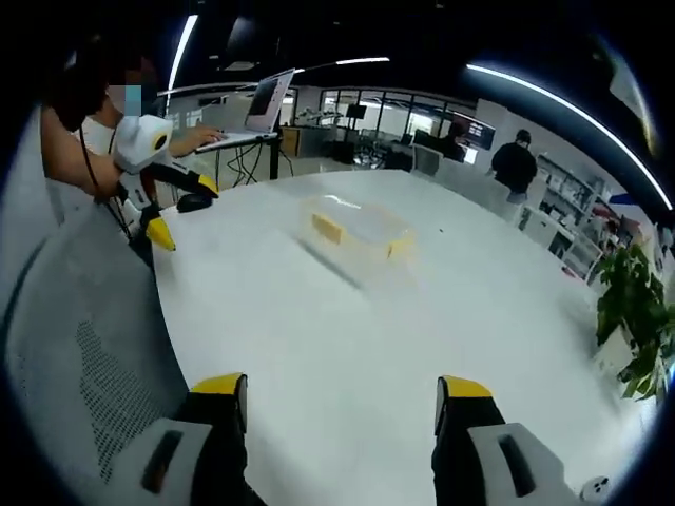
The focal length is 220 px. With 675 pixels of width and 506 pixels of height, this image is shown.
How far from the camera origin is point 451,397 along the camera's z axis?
0.250ft

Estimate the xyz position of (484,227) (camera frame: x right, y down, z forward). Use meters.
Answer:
(0.482, -0.141, 0.615)

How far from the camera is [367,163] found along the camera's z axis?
12.355ft

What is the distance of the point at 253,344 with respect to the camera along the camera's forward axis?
0.714 feet

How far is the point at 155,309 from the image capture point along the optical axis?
231 millimetres

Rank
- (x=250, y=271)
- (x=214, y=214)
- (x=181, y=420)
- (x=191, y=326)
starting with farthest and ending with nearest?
(x=214, y=214)
(x=250, y=271)
(x=191, y=326)
(x=181, y=420)

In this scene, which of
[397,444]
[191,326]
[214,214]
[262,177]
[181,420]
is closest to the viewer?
[181,420]

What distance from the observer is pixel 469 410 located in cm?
6.5

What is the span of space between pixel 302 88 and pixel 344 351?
18.713ft

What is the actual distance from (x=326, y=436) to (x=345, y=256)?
0.825 ft

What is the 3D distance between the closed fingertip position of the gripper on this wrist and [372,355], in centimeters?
10.9

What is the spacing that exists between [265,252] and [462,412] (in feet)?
1.112

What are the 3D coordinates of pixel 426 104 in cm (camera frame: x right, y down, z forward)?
(172.6, -326.2, 325.3)

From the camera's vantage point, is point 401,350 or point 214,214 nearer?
point 401,350

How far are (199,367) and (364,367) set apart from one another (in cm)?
17.4

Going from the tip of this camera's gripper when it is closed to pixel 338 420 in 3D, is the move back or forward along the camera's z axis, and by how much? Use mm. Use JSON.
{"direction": "forward", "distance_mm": 40}

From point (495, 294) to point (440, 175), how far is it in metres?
0.998

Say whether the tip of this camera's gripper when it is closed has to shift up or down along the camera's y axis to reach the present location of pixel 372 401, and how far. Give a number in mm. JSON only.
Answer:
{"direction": "down", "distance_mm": 71}

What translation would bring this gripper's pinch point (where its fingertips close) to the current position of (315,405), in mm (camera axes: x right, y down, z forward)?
(-33, 69, 49)

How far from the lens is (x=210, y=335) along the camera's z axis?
0.699 ft

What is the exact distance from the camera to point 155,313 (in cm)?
22.6

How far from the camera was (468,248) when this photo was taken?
18.29 inches

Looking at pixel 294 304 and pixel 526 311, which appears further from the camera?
pixel 526 311

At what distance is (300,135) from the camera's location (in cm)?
357.2

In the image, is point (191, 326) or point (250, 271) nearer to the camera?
point (191, 326)

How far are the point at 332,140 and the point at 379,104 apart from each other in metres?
1.343

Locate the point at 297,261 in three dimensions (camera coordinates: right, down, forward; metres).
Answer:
(-0.064, -0.012, 0.339)
